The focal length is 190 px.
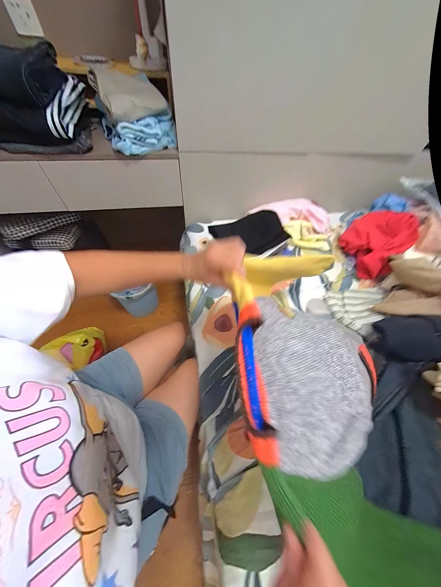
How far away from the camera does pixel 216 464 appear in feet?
1.466

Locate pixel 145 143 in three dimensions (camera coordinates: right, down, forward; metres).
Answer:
(-0.247, -0.494, 0.638)

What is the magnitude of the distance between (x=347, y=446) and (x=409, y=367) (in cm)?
38.7

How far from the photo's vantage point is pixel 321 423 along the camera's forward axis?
10.72 inches

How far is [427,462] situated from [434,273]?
48.3cm

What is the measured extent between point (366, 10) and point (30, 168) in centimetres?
97.0

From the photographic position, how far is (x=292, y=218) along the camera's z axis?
0.820 metres

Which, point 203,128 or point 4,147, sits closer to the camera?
point 203,128

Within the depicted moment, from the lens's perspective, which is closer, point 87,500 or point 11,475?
point 11,475

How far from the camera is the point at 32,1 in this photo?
761mm

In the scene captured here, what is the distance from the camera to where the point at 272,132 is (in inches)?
22.25

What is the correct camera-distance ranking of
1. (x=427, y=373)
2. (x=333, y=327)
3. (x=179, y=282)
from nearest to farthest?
(x=333, y=327) < (x=427, y=373) < (x=179, y=282)

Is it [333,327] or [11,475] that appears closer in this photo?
[11,475]

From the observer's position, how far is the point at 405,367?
0.504 meters

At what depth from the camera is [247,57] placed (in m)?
0.301

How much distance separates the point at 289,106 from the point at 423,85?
49.5 cm

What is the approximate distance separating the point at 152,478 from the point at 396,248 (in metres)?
0.977

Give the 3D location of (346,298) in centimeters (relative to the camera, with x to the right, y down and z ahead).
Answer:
(44.5, 1.8, 68.4)

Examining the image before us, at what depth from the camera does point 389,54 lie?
506 millimetres

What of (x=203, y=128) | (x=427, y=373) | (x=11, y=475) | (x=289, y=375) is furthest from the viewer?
(x=203, y=128)

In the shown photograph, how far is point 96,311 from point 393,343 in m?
1.406

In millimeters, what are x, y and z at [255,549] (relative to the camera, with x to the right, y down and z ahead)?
(65, 474, 360)

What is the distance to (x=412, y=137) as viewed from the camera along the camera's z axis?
0.737m
